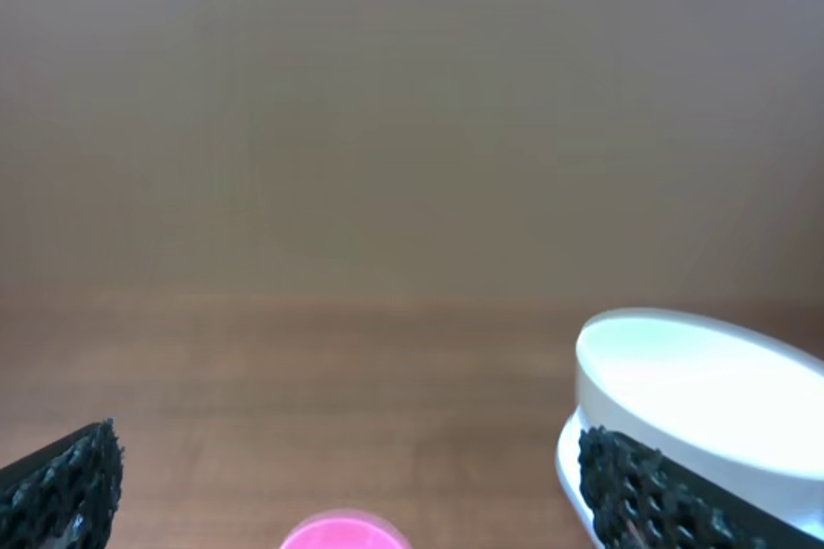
Operator: Tell me which is closer to the gripper: the pink scoop at <342, 529> or the round white bowl at <723, 397>.
Robot: the pink scoop
